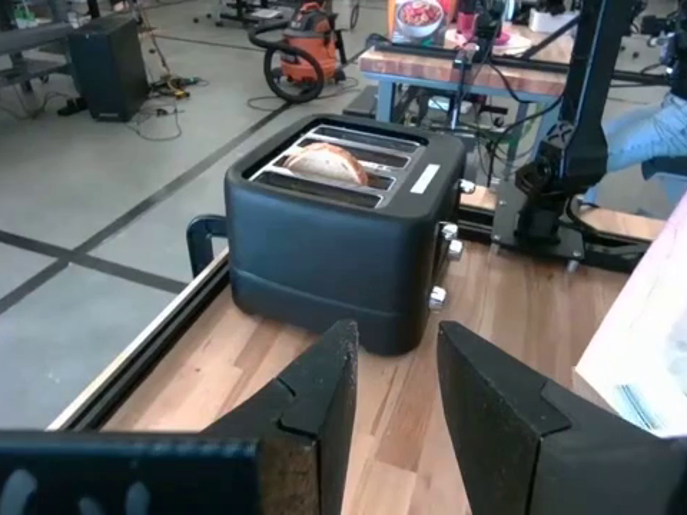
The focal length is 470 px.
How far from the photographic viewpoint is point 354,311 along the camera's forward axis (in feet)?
1.542

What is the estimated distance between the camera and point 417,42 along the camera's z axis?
1715 mm

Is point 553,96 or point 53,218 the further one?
point 53,218

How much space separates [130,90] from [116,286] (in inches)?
85.30

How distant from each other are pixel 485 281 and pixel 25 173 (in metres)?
2.946

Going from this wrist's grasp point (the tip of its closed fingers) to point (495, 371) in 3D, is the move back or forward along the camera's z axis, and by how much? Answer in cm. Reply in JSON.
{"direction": "back", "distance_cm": 3.2}

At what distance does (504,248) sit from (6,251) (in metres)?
2.248

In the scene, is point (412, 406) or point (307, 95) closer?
point (412, 406)

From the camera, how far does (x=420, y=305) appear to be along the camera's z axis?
1.529 feet

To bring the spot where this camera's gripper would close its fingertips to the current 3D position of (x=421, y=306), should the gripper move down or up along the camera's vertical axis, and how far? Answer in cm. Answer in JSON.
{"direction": "down", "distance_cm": 3.0}

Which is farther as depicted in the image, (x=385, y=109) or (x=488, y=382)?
(x=385, y=109)

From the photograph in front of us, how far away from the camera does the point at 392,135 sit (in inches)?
23.03

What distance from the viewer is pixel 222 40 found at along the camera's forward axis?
17.288 ft

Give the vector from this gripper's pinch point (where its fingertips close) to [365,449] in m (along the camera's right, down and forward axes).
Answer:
(0.006, 0.151, 0.300)

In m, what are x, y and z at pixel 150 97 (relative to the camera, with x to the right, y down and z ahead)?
(-1.556, -1.293, 3.807)

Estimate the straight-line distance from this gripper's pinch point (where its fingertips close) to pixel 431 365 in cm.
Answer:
40.0

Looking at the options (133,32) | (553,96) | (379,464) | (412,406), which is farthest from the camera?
(133,32)

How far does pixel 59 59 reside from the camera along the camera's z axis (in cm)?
365.3

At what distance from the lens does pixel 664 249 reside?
0.696 ft

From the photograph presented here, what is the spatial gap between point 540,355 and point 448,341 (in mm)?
465

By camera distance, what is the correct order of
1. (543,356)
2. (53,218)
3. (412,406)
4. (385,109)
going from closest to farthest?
(412,406) → (543,356) → (385,109) → (53,218)

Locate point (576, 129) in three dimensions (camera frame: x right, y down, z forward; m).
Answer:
(0.288, -0.158, 0.560)

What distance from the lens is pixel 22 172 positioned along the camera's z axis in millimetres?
2718

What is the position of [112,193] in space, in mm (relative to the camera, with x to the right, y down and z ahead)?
(-1245, -343, 2542)

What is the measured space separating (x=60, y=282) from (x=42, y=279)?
80 mm

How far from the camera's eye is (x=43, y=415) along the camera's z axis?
4.628 feet

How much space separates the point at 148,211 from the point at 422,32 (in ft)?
5.219
